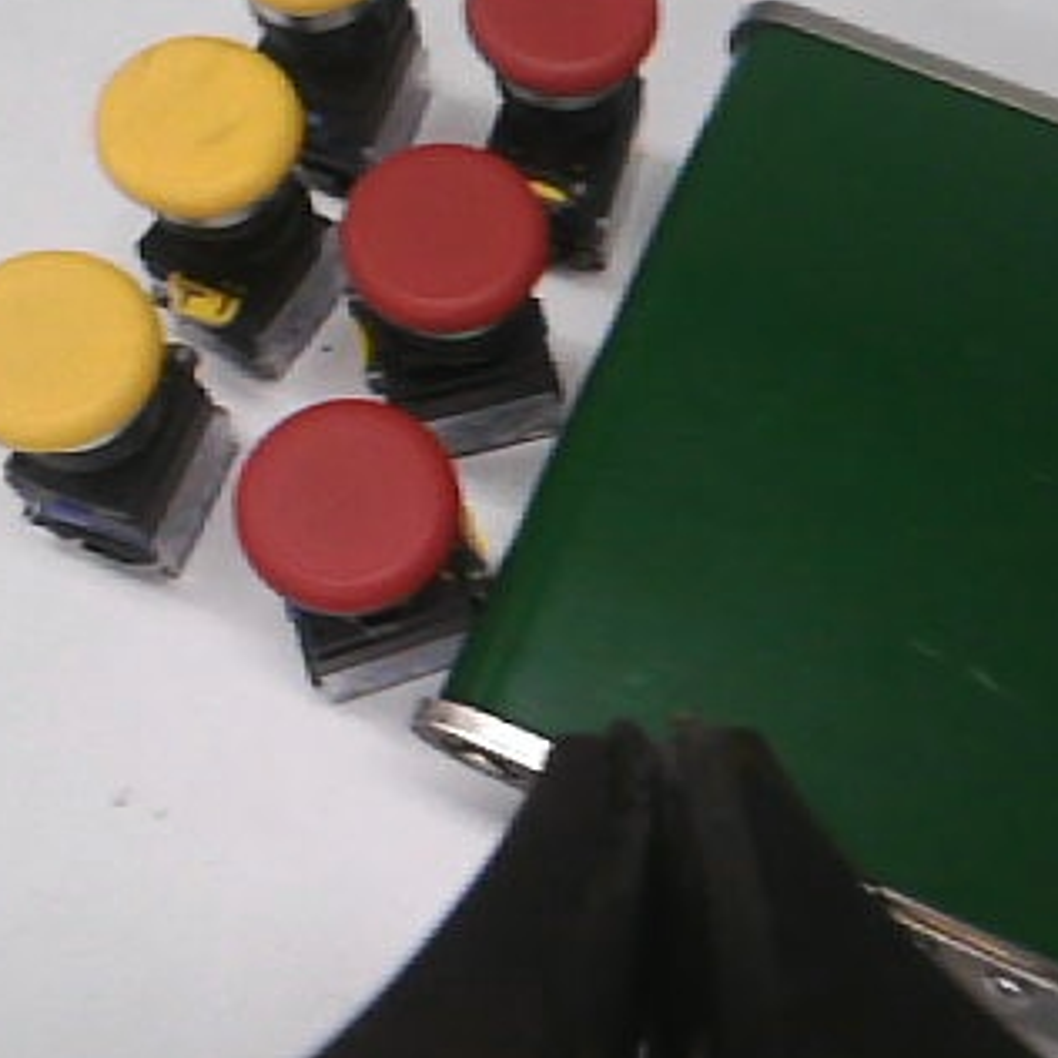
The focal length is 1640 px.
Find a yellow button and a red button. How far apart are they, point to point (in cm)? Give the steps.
Yellow button: at (51, 353), depth ≈ 28.4 cm
Red button: at (349, 503), depth ≈ 27.6 cm
Gap across the image ≈ 5.9 cm
Depth gap = 28.4 - 27.6 = 0.8 cm
Straight-line distance = sqrt(gap across the image^2 + depth gap^2) = sqrt(5.9^2 + 0.8^2) = 6.0 cm
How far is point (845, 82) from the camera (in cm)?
31.9
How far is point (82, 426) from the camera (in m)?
0.28
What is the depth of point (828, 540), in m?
0.28
